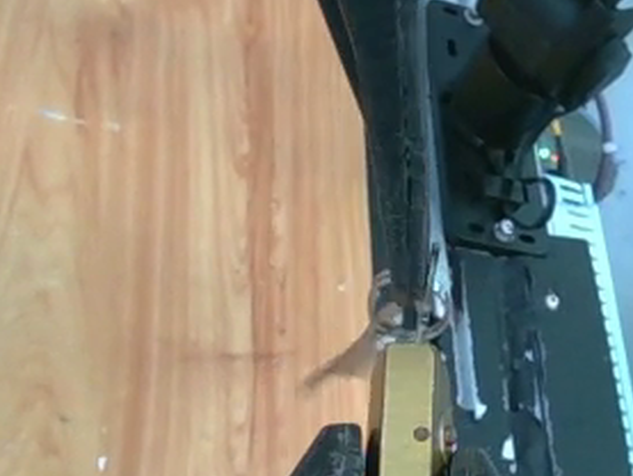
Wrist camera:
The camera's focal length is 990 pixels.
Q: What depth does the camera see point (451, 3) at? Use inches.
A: 26.8 in
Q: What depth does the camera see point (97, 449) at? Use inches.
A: 17.5 in
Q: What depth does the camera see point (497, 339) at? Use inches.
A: 22.1 in
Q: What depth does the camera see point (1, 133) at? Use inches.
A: 20.4 in
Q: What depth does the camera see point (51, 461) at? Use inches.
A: 17.1 in
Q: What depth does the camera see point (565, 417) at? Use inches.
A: 21.5 in
